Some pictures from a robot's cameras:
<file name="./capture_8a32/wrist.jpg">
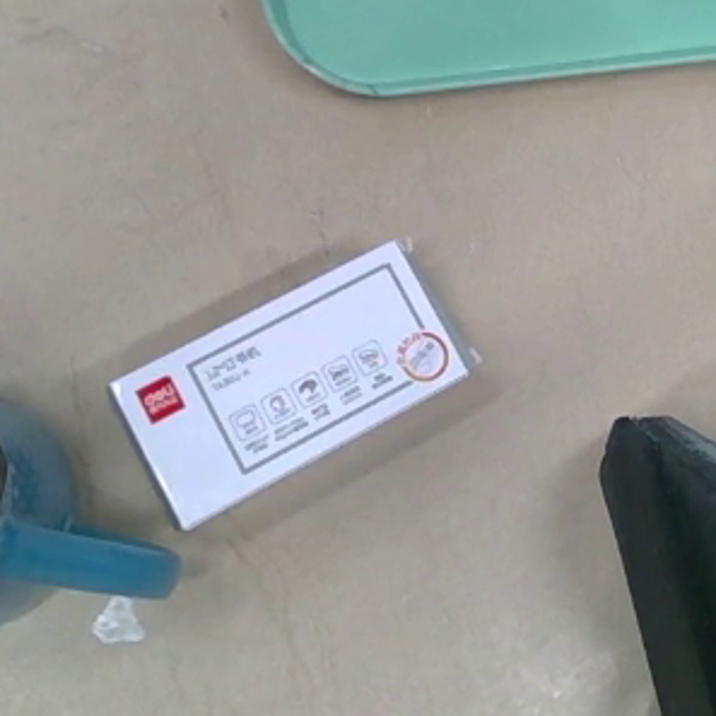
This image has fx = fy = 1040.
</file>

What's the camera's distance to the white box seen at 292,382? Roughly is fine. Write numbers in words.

Thirty-five centimetres.

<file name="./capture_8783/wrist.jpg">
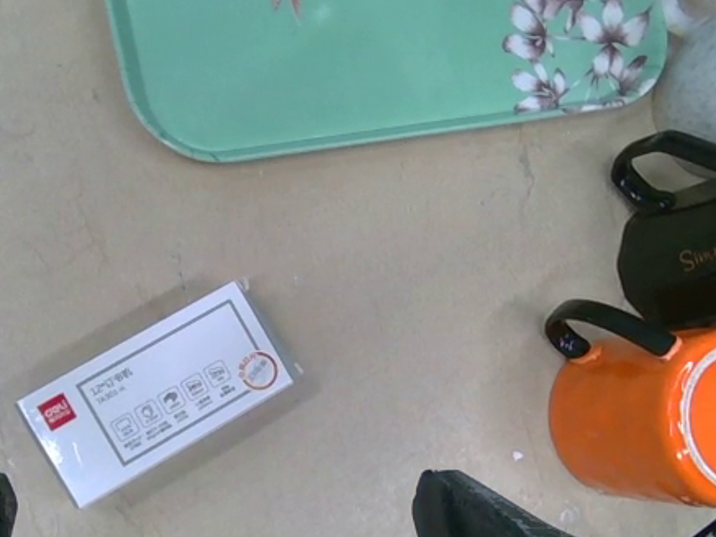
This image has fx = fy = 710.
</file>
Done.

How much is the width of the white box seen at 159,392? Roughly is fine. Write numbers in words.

Five centimetres.

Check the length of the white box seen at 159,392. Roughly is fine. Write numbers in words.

Eleven centimetres.

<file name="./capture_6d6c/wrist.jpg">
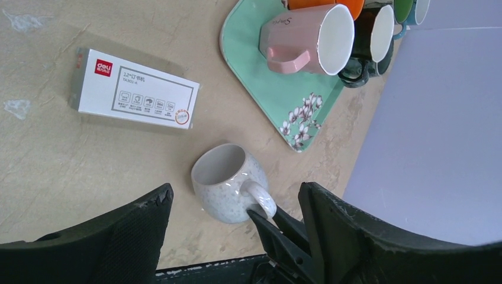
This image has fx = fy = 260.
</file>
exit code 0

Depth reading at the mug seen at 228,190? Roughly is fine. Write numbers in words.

Thirty centimetres.

